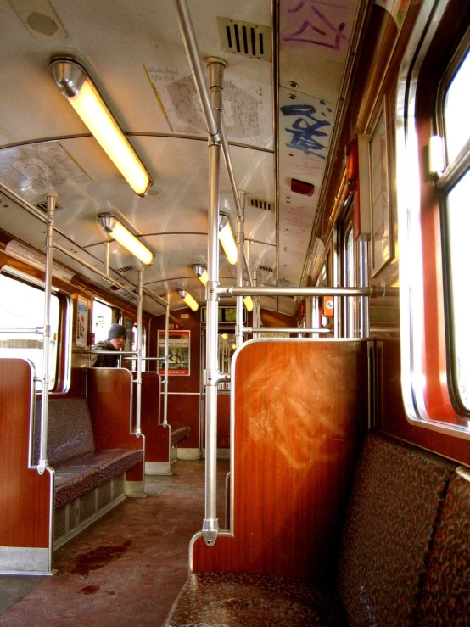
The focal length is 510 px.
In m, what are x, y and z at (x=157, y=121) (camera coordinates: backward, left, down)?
(-3.15, 0.48, -1.18)

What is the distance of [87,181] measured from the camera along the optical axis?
391cm

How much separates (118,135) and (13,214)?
155cm

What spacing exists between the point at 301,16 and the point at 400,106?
2.21 feet

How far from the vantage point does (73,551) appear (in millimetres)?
3723

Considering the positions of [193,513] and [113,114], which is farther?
[193,513]

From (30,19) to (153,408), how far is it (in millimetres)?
5516

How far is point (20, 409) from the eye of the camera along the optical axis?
11.6ft

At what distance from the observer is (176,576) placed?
10.8 feet

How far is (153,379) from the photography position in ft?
23.7

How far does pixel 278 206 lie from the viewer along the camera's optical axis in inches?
175

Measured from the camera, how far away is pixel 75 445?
16.5 feet

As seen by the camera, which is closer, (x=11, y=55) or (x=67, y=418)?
(x=11, y=55)

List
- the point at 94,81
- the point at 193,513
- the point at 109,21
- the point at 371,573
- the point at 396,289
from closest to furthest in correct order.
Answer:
the point at 371,573, the point at 396,289, the point at 109,21, the point at 94,81, the point at 193,513

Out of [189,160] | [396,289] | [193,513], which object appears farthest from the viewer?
[193,513]

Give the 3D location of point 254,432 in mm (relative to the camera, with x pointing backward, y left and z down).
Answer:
(-2027, -79, 470)

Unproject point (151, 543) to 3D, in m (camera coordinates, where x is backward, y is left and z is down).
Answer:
(-3.93, 0.64, 1.76)

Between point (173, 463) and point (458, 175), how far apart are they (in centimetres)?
720

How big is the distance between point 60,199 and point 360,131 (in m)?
2.64

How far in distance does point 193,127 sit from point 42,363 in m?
1.83

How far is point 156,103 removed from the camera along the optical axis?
2.95 meters

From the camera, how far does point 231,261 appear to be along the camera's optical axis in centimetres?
596

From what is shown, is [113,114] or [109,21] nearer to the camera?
[109,21]
